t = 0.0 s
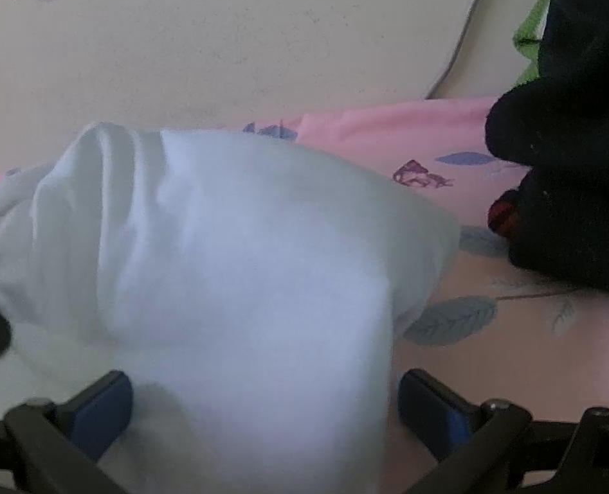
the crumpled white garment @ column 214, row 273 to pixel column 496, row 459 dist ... 9.0 centimetres
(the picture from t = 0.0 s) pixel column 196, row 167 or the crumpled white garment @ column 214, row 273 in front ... the crumpled white garment @ column 214, row 273
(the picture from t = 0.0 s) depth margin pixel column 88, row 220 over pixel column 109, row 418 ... 4.8 centimetres
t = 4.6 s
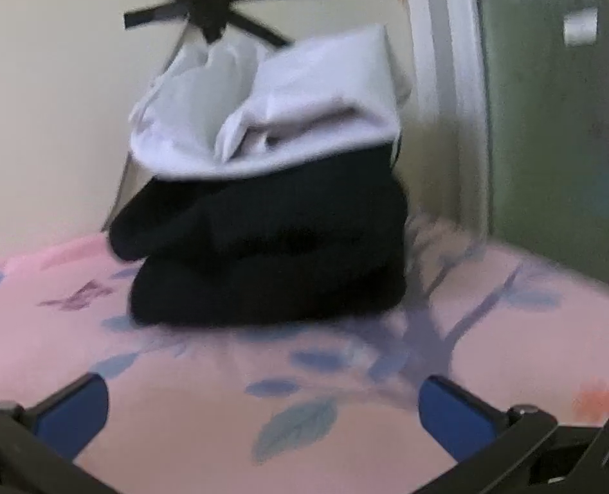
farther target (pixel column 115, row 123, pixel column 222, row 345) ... pixel column 115, row 123
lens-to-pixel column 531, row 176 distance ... 46.2 centimetres
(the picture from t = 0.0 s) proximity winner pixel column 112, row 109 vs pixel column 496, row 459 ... pixel column 496, row 459
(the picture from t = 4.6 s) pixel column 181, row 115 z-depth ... 31.4 centimetres
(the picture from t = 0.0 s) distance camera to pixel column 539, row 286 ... 19.4 centimetres
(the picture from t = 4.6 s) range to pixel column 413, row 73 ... 56.6 centimetres
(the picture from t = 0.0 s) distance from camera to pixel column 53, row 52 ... 44.6 centimetres
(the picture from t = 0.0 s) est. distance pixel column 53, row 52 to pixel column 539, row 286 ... 51.1 centimetres
